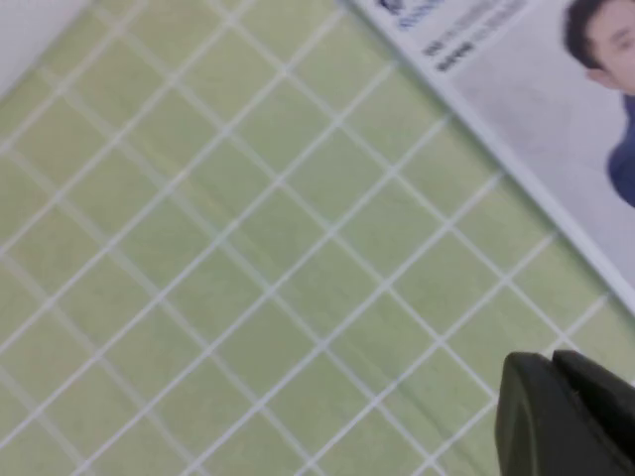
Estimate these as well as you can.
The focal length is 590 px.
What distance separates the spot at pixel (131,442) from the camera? Approx. 13.0 inches.
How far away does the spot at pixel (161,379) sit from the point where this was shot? Approx. 13.1 inches.
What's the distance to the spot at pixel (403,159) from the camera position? Approx. 12.9 inches.
